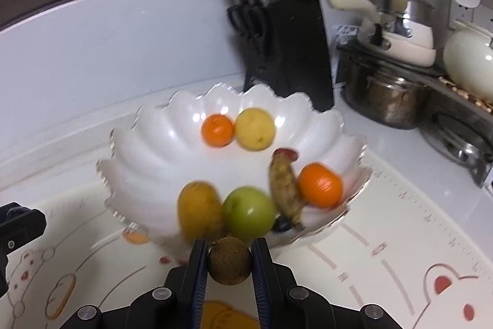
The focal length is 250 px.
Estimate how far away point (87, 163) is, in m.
0.355
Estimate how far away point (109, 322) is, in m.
0.064
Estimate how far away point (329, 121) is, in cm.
29.9
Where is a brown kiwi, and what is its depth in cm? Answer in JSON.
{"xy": [228, 258], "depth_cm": 10.9}
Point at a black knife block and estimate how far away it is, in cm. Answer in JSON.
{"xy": [296, 64], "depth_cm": 34.5}
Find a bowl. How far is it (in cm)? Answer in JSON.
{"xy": [163, 154], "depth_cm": 32.5}
